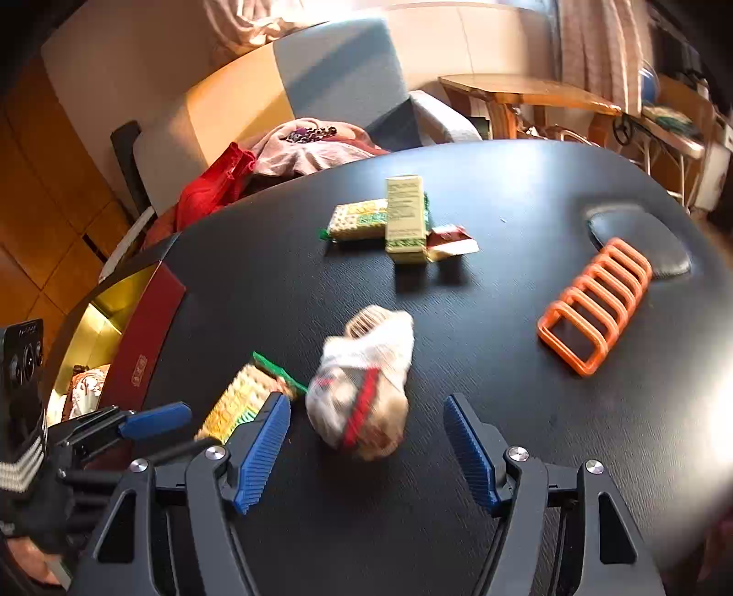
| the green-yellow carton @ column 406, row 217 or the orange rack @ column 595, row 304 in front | the orange rack |
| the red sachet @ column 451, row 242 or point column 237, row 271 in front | the red sachet @ column 451, row 242 |
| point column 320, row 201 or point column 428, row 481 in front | point column 428, row 481 |
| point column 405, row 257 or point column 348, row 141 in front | point column 405, row 257 |
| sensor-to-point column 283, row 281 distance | 10.5 inches |
